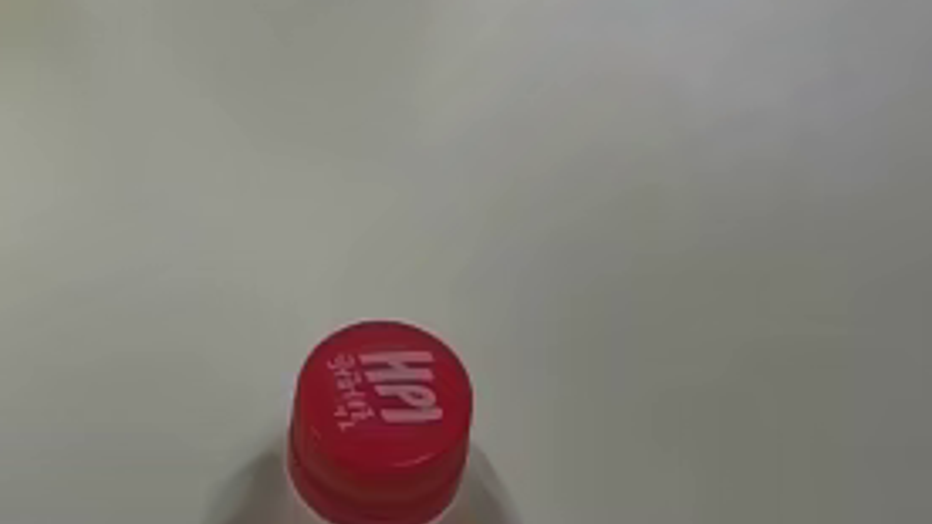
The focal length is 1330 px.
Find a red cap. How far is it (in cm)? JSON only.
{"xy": [369, 424], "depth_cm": 21.9}
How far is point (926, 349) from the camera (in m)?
0.49
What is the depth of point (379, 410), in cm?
22.0
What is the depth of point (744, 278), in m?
0.50
